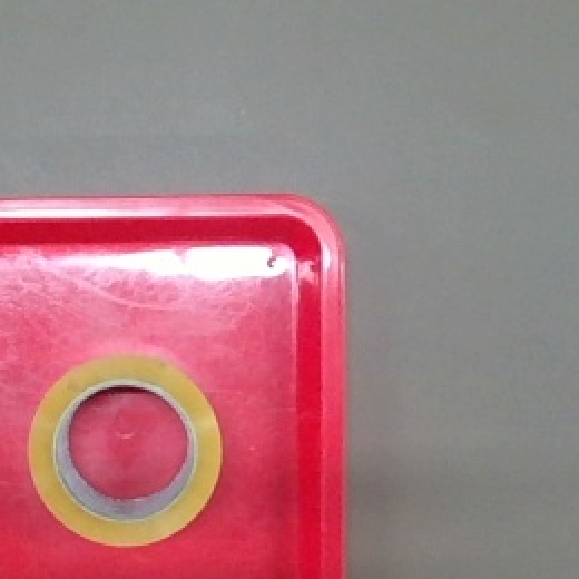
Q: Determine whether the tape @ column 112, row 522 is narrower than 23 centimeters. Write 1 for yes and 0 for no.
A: 1
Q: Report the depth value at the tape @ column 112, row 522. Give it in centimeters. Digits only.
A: 49.9
